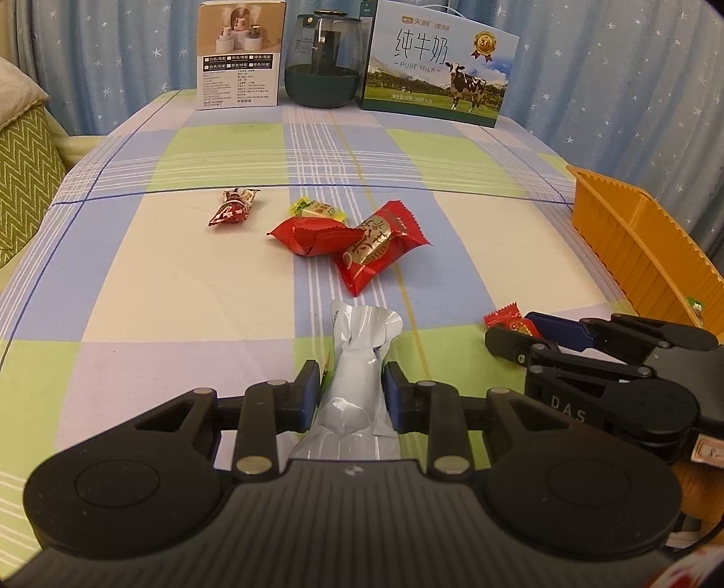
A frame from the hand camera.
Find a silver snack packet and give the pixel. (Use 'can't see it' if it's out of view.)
(x=362, y=362)
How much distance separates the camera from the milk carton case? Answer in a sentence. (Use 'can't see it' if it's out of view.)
It's roughly 0.476 m from the lens.
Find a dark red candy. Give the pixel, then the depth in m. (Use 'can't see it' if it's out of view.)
(x=234, y=207), 0.258 m
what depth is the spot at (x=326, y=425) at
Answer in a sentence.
The camera is 0.122 m from the spot at (x=326, y=425).
